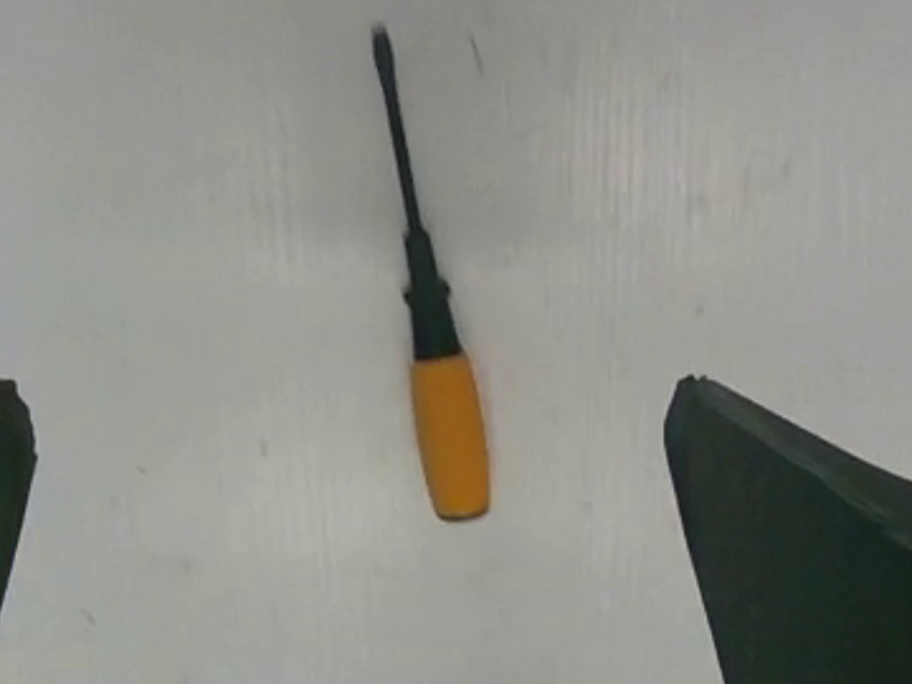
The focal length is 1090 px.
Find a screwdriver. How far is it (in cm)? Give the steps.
Location: (444, 388)
Endpoints: (383, 28), (464, 517)
Size in the image = √((464 − 383)² + (517 − 28)²) = 496 px
True size ≈ 16.1 cm
Depth = focal length × true size / size in the image = 1090 × 16.1 / 496 = 35.4 cm
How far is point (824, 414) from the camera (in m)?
0.362
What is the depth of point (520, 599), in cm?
38.3
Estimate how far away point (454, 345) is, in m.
0.359
